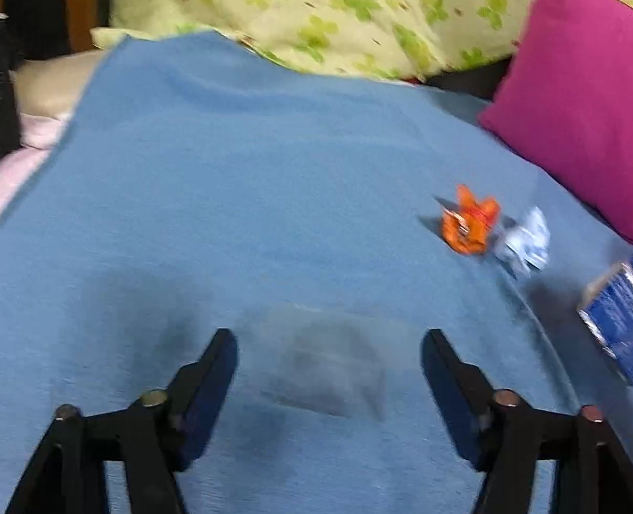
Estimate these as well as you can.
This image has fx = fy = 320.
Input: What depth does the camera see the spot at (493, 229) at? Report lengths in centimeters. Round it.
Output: 29 centimeters
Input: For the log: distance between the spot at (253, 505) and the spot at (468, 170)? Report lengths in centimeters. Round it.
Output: 40 centimeters
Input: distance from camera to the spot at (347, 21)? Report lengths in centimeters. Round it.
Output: 64 centimeters
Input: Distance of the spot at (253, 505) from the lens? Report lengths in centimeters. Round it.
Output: 13 centimeters
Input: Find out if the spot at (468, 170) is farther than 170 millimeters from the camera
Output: yes
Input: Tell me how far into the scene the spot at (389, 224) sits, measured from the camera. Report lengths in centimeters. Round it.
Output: 28 centimeters
